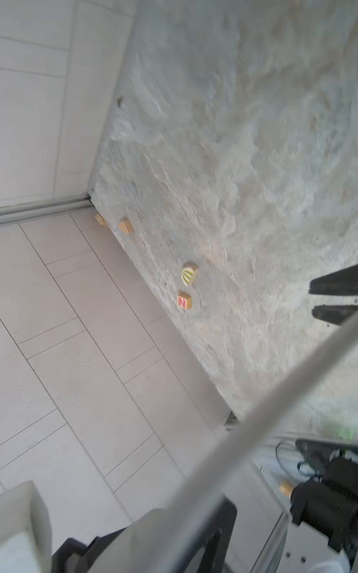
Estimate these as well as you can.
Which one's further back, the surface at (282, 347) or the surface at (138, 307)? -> The surface at (138, 307)
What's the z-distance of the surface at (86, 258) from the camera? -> 67.0 centimetres
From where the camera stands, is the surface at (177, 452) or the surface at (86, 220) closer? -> The surface at (177, 452)
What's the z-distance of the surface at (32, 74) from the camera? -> 39.4 centimetres
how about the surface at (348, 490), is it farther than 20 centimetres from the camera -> Yep
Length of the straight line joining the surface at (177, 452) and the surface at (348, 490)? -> 35.4 centimetres
